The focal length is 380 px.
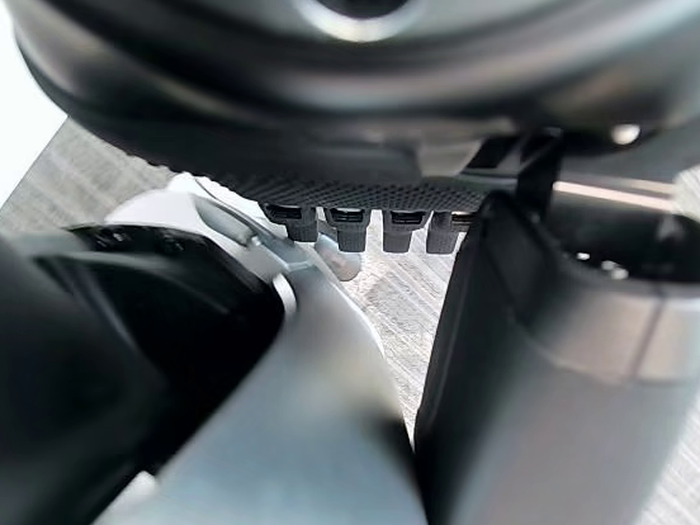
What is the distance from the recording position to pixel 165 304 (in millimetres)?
77

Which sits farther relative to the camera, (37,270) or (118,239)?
(118,239)

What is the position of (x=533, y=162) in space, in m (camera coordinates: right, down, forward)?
(0.027, -0.014, 0.054)

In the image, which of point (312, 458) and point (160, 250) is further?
point (160, 250)

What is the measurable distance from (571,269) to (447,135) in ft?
0.075

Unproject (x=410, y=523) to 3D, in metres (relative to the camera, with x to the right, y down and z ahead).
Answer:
(0.010, 0.045, 0.061)

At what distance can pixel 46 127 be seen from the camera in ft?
1.999

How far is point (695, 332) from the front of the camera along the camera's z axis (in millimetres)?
38

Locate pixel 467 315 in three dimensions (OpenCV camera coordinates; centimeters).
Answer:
(1.8, 0.8, 5.7)

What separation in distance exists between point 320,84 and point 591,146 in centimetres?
3.5

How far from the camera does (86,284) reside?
0.226ft

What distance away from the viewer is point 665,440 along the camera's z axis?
1.71 inches

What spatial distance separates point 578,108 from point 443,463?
2.15 inches

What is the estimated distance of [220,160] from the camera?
0.061 metres

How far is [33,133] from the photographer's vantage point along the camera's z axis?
1.997 ft

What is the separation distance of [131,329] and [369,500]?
0.052 metres

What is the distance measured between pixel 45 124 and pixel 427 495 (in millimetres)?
759

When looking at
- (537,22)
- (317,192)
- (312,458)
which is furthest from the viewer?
(317,192)

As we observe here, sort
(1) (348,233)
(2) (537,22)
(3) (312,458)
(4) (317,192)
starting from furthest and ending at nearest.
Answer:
(1) (348,233)
(4) (317,192)
(3) (312,458)
(2) (537,22)

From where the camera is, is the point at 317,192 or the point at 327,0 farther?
the point at 317,192

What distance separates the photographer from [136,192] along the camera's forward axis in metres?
0.619

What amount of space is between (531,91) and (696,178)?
73.0 cm

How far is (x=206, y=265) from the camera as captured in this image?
0.327 feet
